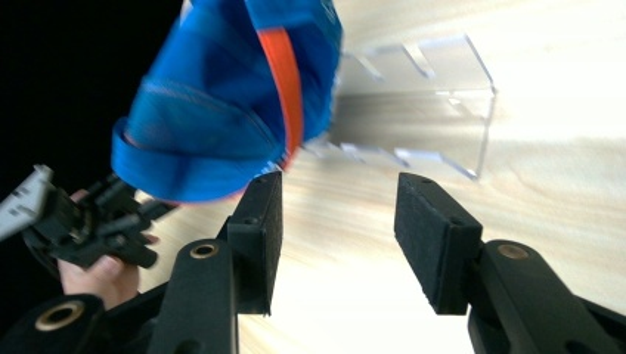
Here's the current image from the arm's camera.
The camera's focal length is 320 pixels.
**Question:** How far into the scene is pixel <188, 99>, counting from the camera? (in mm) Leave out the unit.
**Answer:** 181

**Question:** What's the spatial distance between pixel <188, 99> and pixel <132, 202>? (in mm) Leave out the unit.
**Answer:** 224

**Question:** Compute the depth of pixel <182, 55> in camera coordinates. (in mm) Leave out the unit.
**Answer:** 174

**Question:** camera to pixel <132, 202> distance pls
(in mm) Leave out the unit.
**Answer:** 350

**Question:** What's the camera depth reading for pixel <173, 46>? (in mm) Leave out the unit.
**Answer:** 175

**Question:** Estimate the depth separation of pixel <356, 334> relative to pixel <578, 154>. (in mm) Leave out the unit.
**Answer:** 72

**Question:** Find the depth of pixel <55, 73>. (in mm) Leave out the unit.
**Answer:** 850

